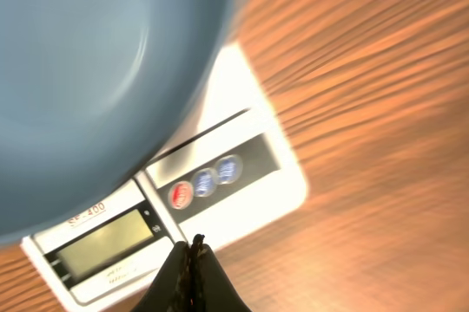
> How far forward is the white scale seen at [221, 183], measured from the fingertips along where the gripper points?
Approx. 61 millimeters
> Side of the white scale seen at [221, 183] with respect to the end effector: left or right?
Right
